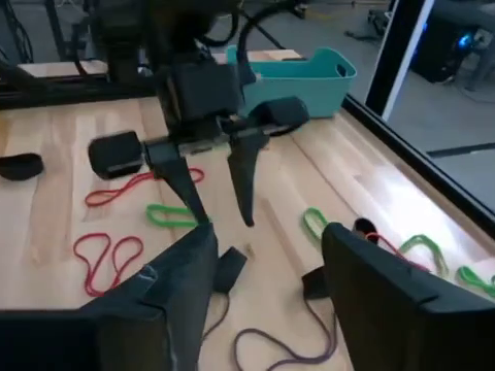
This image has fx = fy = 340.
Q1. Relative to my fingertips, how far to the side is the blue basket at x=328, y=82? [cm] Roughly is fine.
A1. Roughly 12 centimeters right for the blue basket at x=328, y=82.

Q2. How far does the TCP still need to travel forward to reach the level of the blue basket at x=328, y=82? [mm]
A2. Roughly 433 millimeters ahead of the tips.

